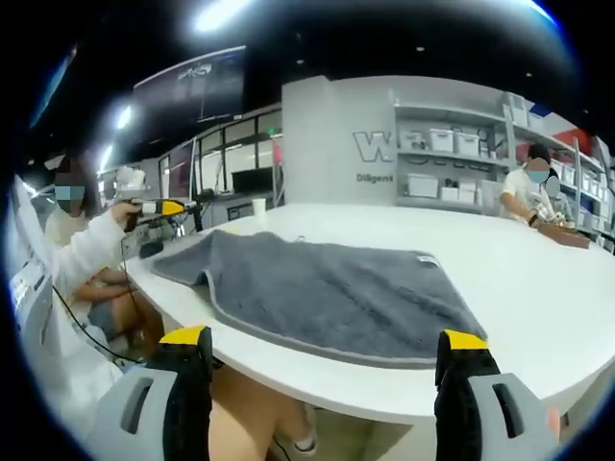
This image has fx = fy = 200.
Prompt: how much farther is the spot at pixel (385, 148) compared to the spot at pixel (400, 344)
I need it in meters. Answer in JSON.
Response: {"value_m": 2.343}

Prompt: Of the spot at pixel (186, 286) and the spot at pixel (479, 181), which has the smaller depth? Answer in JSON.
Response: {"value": "spot at pixel (186, 286)"}

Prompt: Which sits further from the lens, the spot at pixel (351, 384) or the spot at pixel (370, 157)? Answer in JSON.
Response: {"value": "spot at pixel (370, 157)"}

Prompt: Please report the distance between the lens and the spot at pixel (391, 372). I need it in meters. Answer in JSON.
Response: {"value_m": 0.161}

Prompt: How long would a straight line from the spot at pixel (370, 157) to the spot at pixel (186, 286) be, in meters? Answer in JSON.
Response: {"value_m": 2.824}

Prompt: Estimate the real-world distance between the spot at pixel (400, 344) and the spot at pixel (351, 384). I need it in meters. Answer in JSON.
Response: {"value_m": 0.073}

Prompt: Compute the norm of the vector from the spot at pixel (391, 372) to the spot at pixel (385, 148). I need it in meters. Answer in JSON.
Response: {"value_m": 2.896}

